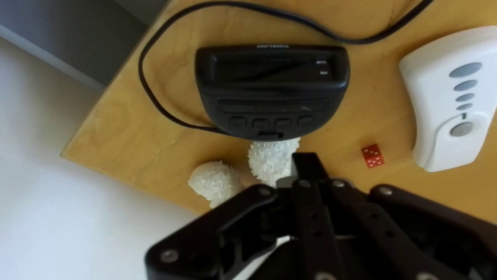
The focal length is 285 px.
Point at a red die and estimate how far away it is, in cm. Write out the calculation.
Position in the image: (373, 156)
Opposite edges: (368, 145), (376, 166)
Apparent size = √((376 − 368)² + (166 − 145)²) = 22 px
Actual size ≈ 2.2 cm
Depth = focal length × actual size / apparent size = 285 × 2.2 / 22 = 28.5 cm
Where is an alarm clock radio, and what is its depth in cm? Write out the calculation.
Position in the image: (272, 92)
Opposite edges: (199, 92), (345, 92)
Apparent size = 345 − 199 = 146 px
Actual size ≈ 9.1 cm
Depth = focal length × actual size / apparent size = 285 × 9.1 / 146 = 17.8 cm
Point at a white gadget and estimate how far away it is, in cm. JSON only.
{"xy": [439, 100], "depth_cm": 19.3}
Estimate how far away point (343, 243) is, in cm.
9.2
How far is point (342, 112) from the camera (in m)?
0.242
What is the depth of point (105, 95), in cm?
22.5
